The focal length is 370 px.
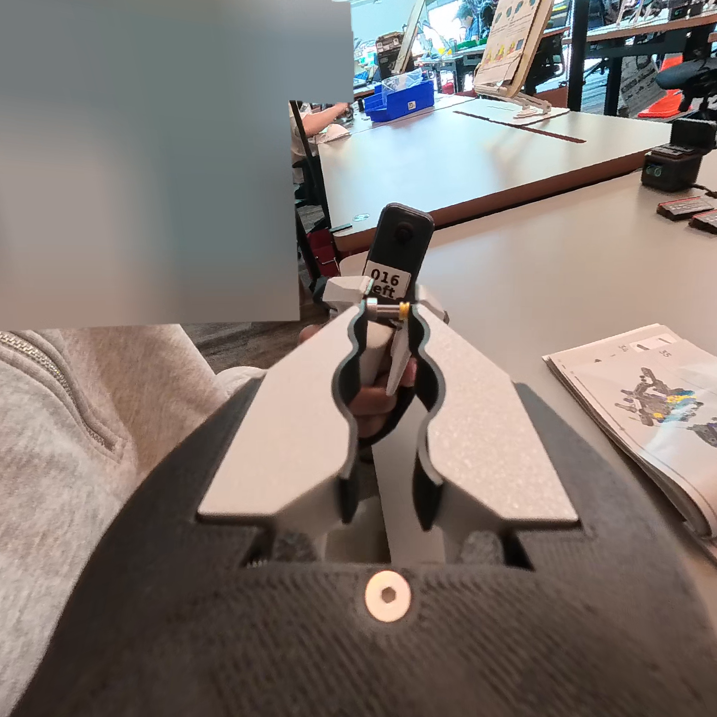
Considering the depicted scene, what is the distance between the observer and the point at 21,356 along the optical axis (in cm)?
18.0

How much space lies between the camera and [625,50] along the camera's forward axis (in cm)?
196.0

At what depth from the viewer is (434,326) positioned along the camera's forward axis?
0.115m

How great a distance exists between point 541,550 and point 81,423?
0.224 metres

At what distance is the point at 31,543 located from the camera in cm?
15.5

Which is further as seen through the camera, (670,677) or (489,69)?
(489,69)

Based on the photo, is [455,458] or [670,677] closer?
[670,677]

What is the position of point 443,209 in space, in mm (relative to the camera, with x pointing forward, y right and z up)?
(681, 168, 284)

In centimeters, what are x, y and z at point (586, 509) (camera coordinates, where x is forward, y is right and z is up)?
(6.3, 4.0, -2.6)

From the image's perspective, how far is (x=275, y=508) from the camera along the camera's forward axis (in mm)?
67

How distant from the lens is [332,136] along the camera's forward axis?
62.55 inches

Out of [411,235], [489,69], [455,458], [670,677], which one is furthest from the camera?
[489,69]

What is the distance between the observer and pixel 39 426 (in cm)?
17.4

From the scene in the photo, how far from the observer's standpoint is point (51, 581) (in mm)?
154

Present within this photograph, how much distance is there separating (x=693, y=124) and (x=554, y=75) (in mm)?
4478

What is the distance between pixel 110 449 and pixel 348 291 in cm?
16.1

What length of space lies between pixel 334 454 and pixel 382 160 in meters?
1.201

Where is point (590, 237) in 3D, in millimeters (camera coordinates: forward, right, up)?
(520, 353, 183)

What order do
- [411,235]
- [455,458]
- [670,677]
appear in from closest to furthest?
[670,677] < [455,458] < [411,235]

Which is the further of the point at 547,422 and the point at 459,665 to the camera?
the point at 547,422

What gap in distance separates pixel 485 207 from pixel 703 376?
1.649 ft

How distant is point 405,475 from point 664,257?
1.427 feet

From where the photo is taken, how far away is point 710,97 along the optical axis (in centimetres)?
218.9
